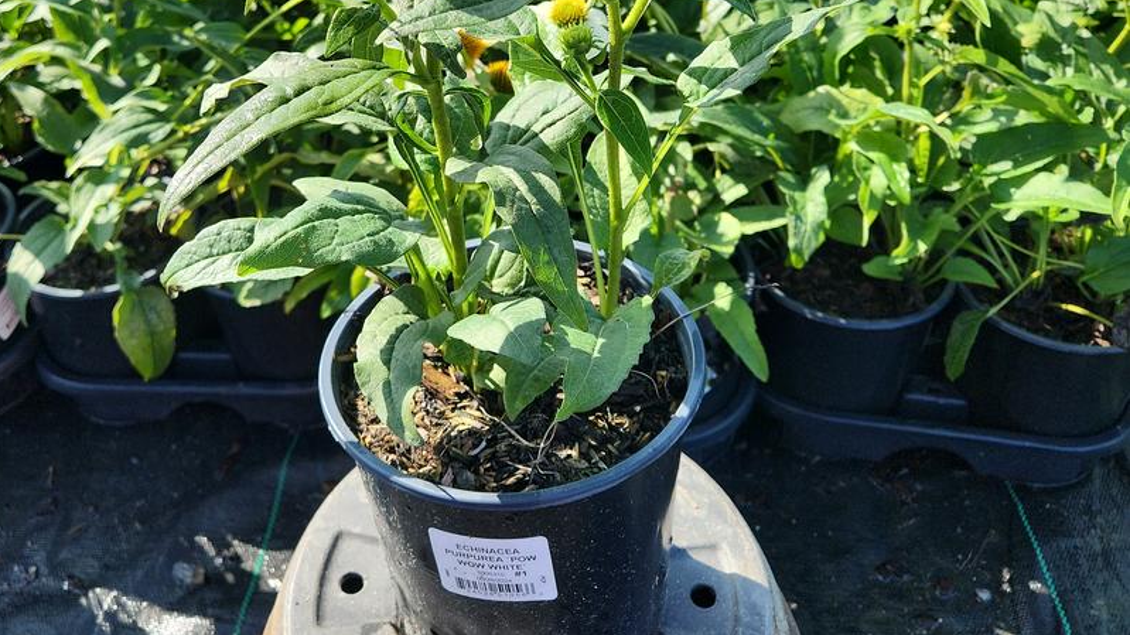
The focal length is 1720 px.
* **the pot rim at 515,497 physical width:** 6.4 inches
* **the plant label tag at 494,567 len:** 2.1 inches
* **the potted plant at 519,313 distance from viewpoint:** 29.6 inches
